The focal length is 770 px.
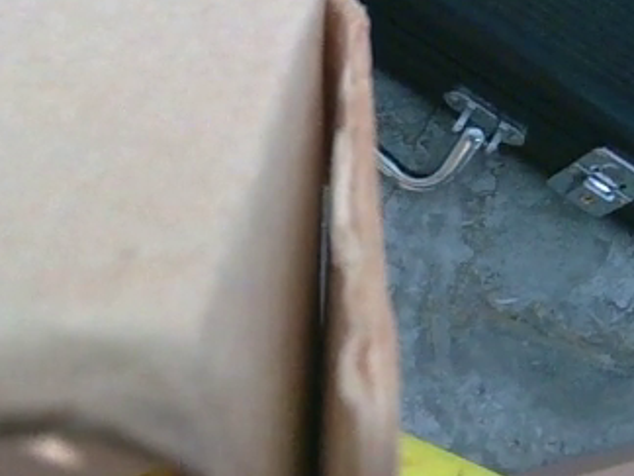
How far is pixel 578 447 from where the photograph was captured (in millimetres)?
304

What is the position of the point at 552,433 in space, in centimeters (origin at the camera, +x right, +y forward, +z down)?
(9.1, 30.3, 7.5)

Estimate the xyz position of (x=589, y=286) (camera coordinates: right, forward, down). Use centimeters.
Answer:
(11.3, 32.3, 2.0)

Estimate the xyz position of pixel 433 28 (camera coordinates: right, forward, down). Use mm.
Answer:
(42, 275, -76)

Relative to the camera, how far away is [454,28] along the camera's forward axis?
0.891 feet

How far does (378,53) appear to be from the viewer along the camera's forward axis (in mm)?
304

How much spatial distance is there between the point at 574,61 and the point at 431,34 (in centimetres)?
5.2

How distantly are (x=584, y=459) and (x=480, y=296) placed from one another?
0.228ft

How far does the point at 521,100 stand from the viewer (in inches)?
11.15

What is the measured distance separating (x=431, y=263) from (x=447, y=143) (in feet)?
0.17

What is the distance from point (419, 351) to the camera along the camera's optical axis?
30.0 centimetres

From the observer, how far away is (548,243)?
1.063ft

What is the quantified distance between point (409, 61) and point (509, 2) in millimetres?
45

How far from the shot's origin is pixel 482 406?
30.0cm

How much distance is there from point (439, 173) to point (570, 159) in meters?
0.05

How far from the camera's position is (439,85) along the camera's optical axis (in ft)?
0.98

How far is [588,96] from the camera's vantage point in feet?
0.89
